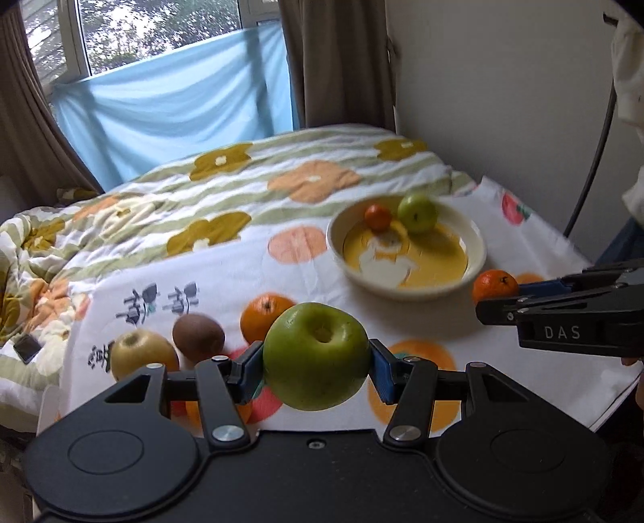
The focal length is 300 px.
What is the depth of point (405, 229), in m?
0.396
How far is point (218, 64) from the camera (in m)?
1.179
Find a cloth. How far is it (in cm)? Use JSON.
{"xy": [336, 40], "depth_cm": 109.4}
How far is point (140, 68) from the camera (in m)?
1.033
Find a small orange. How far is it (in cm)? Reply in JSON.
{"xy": [267, 307], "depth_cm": 26.9}
